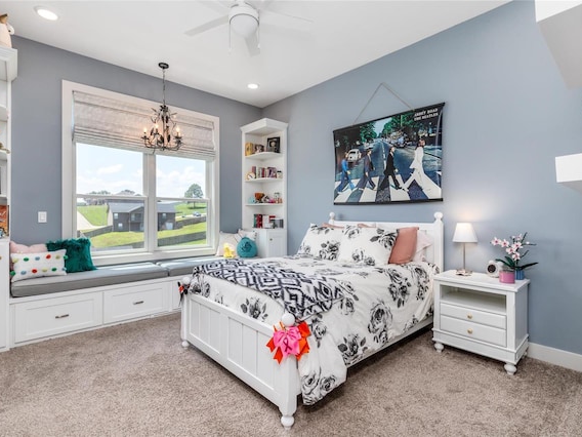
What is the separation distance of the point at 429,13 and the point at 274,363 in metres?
3.05

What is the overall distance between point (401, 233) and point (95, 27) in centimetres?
343

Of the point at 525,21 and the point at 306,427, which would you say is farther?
the point at 525,21

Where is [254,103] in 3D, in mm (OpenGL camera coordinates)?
(-569, 1791, -4938)

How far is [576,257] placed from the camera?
2.37 m

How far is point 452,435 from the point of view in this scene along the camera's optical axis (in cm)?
165

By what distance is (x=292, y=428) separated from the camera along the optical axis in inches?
66.7

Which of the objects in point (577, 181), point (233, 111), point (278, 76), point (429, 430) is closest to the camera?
point (577, 181)

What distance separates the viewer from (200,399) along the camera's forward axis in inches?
76.6

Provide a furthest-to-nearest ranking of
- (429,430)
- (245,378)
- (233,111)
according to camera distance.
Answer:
(233,111)
(245,378)
(429,430)

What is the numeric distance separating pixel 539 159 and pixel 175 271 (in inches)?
141

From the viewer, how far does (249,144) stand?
4808 mm

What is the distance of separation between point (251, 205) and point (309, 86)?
1.90 metres

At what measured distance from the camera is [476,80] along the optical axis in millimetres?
2832

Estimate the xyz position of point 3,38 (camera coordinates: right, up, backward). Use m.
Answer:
(-2.37, 1.48, -2.58)

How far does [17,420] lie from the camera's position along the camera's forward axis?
1726 millimetres

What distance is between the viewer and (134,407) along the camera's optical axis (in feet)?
6.06

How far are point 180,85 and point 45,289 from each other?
9.42 feet

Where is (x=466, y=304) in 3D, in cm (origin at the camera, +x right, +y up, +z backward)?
(139, -68, -255)

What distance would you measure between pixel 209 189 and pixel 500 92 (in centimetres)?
356

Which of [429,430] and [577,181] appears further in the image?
[429,430]

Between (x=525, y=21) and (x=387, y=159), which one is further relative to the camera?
(x=387, y=159)

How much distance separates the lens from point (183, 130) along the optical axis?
4253 mm
